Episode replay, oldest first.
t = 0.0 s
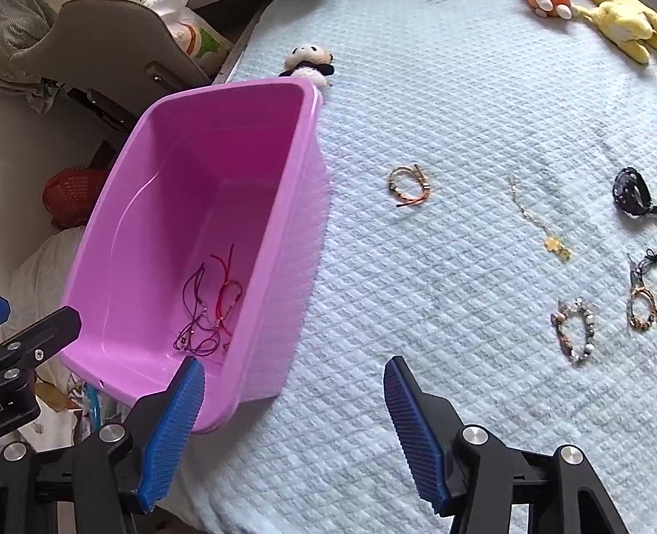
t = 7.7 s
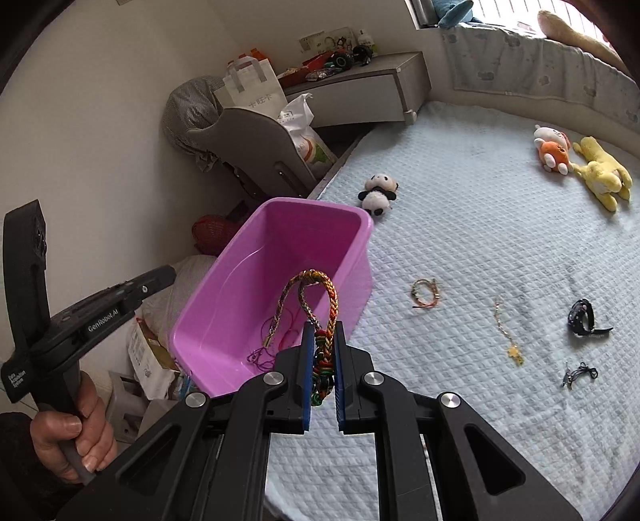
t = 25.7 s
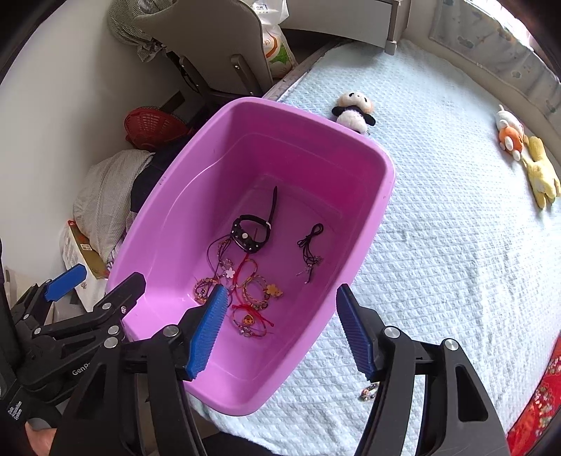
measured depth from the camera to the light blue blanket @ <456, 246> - 35 centimetres
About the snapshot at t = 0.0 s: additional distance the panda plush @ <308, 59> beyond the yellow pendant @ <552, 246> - 16 centimetres
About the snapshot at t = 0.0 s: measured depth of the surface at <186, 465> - 40 centimetres
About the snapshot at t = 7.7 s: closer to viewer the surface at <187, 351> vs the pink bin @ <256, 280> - the surface at <187, 351>
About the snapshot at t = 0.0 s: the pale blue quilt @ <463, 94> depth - 49 centimetres
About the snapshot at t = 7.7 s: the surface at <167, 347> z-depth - 91 centimetres
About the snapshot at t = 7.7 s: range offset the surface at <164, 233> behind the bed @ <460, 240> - 63 centimetres
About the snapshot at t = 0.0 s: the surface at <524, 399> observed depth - 34 centimetres
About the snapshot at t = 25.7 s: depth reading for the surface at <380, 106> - 44 centimetres
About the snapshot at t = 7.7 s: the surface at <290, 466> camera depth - 33 centimetres
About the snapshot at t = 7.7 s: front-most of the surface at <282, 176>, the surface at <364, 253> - the surface at <364, 253>
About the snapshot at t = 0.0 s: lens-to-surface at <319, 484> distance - 36 centimetres
